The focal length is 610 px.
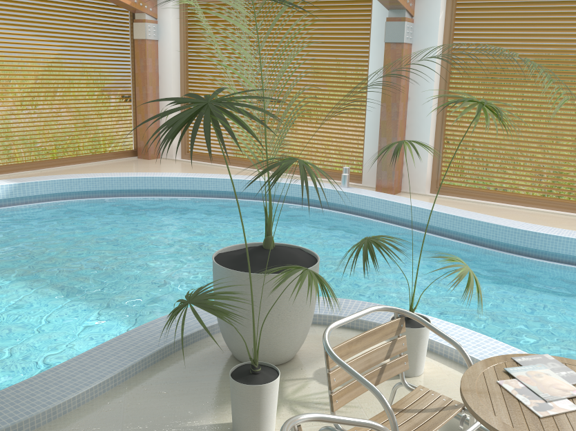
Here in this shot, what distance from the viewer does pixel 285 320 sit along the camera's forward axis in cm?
357

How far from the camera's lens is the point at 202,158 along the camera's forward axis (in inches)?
458

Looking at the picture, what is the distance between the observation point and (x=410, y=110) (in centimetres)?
901

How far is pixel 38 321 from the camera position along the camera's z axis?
16.3 ft

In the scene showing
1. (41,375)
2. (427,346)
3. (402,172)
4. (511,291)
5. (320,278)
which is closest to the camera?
(320,278)

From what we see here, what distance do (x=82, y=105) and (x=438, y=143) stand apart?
10.4 m

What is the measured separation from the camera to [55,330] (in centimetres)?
481

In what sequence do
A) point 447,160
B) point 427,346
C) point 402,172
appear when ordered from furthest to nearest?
point 447,160 → point 402,172 → point 427,346

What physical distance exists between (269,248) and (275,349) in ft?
1.99

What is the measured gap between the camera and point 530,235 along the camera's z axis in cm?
692

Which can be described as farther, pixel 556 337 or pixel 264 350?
pixel 556 337

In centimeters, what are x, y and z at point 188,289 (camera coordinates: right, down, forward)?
(-92, 69, 575)

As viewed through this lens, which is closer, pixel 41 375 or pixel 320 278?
pixel 320 278

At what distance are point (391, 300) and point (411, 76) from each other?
443 centimetres

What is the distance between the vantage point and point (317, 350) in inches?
157

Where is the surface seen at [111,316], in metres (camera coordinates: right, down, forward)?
(-1.45, 0.83, 5.09)

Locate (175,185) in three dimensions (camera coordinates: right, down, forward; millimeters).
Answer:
(-1745, -473, 9629)

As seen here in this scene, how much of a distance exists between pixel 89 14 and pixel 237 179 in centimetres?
430

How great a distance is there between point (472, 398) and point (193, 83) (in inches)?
413

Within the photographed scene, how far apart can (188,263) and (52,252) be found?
1.53 meters

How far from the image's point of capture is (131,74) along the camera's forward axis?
1192 cm

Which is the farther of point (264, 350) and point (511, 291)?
point (511, 291)

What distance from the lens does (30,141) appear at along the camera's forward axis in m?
15.9
